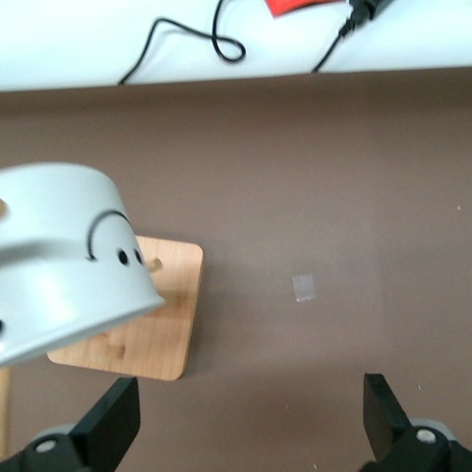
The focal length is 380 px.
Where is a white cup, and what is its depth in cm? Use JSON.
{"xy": [56, 269], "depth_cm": 17.9}
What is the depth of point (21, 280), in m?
0.17
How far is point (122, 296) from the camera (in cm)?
19.1
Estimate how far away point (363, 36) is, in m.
0.52
